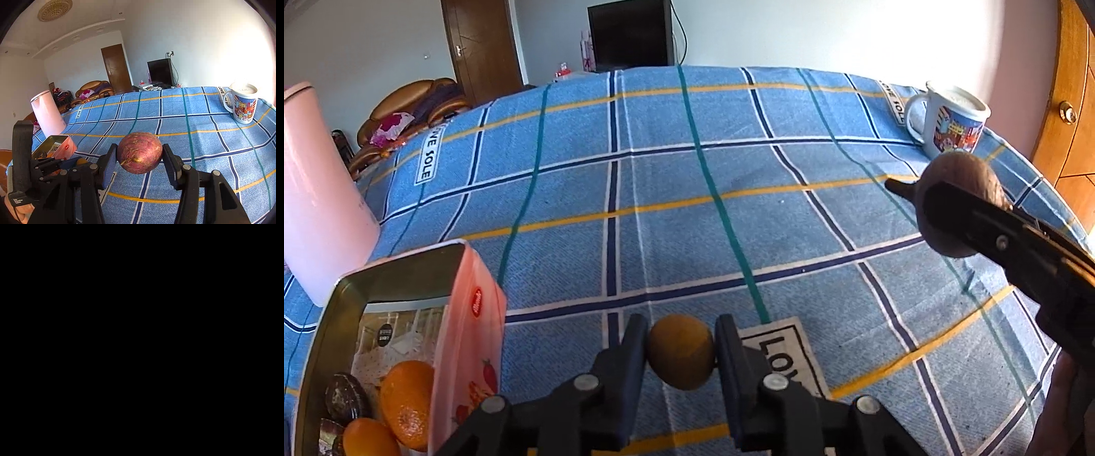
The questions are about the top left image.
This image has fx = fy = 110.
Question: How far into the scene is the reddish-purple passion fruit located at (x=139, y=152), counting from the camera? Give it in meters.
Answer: The reddish-purple passion fruit located at (x=139, y=152) sits about 0.09 m away.

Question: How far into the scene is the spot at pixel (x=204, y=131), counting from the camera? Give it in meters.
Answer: The spot at pixel (x=204, y=131) sits about 0.21 m away.

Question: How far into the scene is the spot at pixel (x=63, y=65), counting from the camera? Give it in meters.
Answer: The spot at pixel (x=63, y=65) sits about 3.05 m away.

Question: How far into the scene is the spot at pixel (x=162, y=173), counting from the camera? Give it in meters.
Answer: The spot at pixel (x=162, y=173) sits about 0.16 m away.

